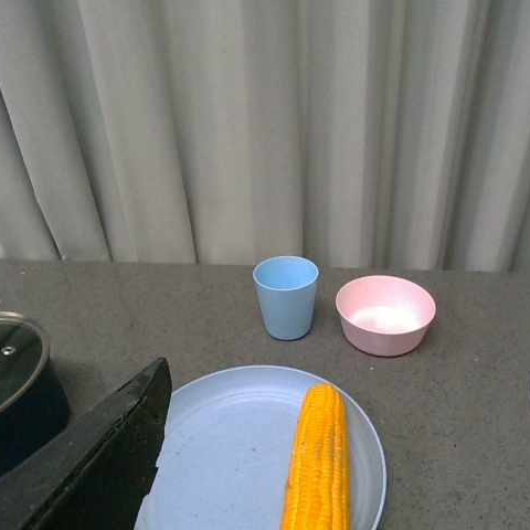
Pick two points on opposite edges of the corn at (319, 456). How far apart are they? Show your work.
Physical size ≈ 4.5 cm
Endpoints: (292, 456), (348, 456)
Size in pixels = 348 - 292 = 56 px
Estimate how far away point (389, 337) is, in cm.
49.5
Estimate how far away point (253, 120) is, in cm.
58.4
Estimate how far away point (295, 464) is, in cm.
34.5
